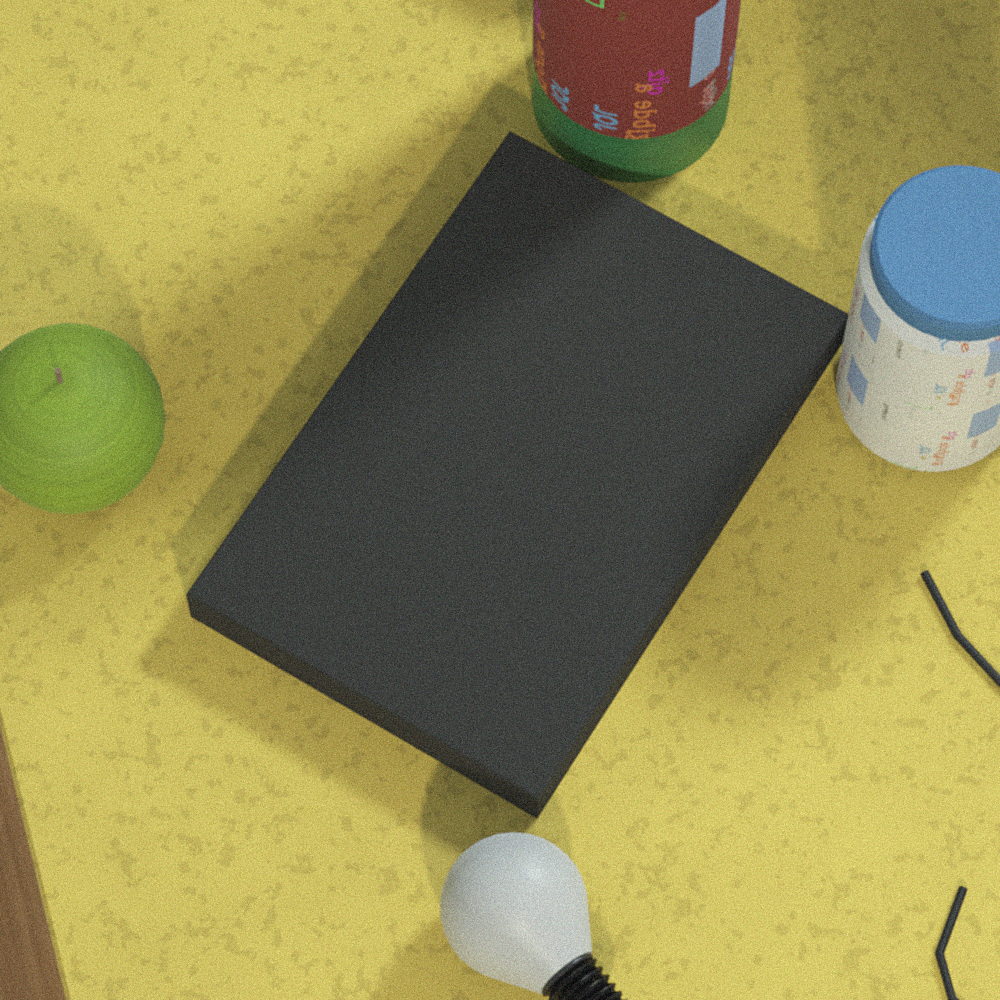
[request] If I'm looking through this camera, how far away is the spot at 941,455 in m? Just the number.
[reply] 1.59
[request] is the camera less than 4 metres away from the spot at 929,674
Reply YES or NO.
[reply] YES
[request] i need the depth for the bulb @ 523,918
(Unit: m) Just the number.
[reply] 1.47
[request] Camera distance of the box @ 519,472 in m? Just the number.
[reply] 1.58
[request] Please report the distance between the lens and the spot at 405,502. (Unit: m) Just the number.
[reply] 1.57
